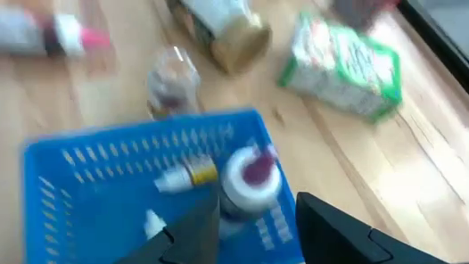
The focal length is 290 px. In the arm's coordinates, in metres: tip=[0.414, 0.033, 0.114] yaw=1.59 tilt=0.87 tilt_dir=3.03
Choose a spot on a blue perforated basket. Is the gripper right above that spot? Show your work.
Blue perforated basket: at (92, 169)
Spot straight below the gripper: (225, 262)
Gap right in the image ~ -0.100 m
Gap up in the image ~ 0.054 m
Image right, in the arm's axes = (cos(yaw), sin(yaw)) = (cos(1.59), sin(1.59)) = (-0.019, 1.000)
Image up, in the arm's axes = (-sin(yaw), cos(yaw)) = (-1.000, -0.019)
Move = gap right * image right + gap up * image up = -0.100 * (-0.019, 1.000) + 0.054 * (-1.000, -0.019) = (-0.052, -0.101) m
Target = tip + move = (0.414, 0.033) + (-0.052, -0.101) = (0.362, -0.068) m
Distance to move = sqrt((-0.052)**2 + (-0.101)**2) = 0.114 m
Lined up (within 0.02 m)? 0.114 >= 0.02, so no
